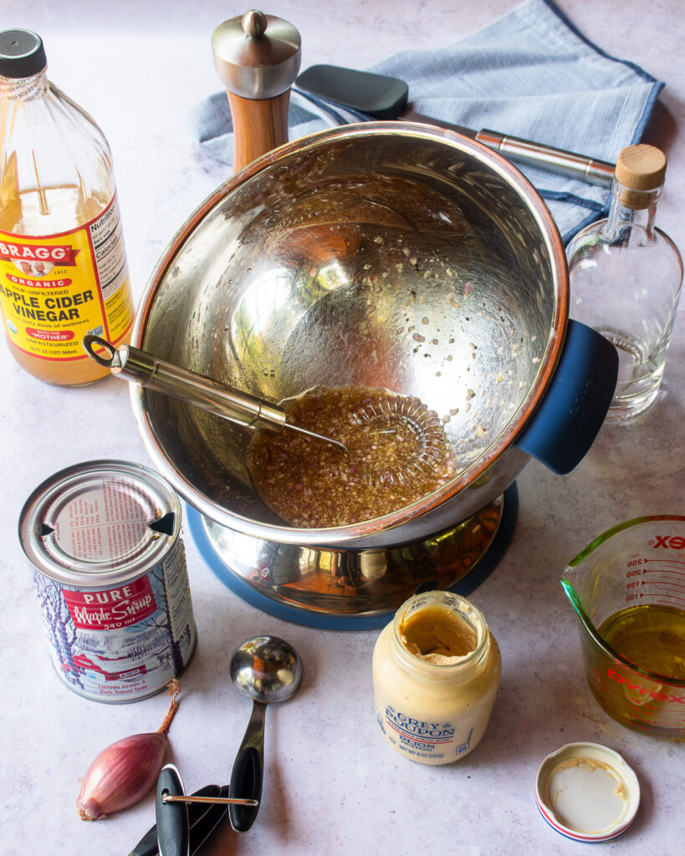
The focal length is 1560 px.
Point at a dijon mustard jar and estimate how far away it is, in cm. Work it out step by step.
Position in the image: (435, 677)
Opposite edges: (430, 762), (442, 592)
Apparent size = sqrt((442 - 430)^2 + (762 - 592)^2) = 170 px
Real size: about 8.5 cm
Distance from the camera = focal length * real size / apparent size = 1560 * 8.5 / 170 = 78.0 cm
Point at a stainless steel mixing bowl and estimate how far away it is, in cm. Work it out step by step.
Position in the image: (360, 311)
Opposite edges: (135, 399), (555, 236)
Apparent size = sqrt((555 - 135)^2 + (399 - 236)^2) = 451 px
Real size: about 26.3 cm
Distance from the camera = focal length * real size / apparent size = 1560 * 26.3 / 451 = 91.0 cm
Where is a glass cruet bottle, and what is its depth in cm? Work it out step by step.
Position in the image: (628, 280)
Opposite edges: (628, 146), (631, 419)
Apparent size = sqrt((631 - 628)^2 + (419 - 146)^2) = 273 px
Real size: about 16.4 cm
Distance from the camera = focal length * real size / apparent size = 1560 * 16.4 / 273 = 93.7 cm
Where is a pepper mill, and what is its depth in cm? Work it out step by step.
Position in the image: (256, 79)
Opposite edges: (254, 9), (258, 156)
Apparent size = sqrt((258 - 254)^2 + (156 - 9)^2) = 147 px
Real size: about 8.7 cm
Distance from the camera = focal length * real size / apparent size = 1560 * 8.7 / 147 = 92.3 cm
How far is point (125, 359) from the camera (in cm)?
77.6
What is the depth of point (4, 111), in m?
0.880
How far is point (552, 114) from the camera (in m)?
1.089
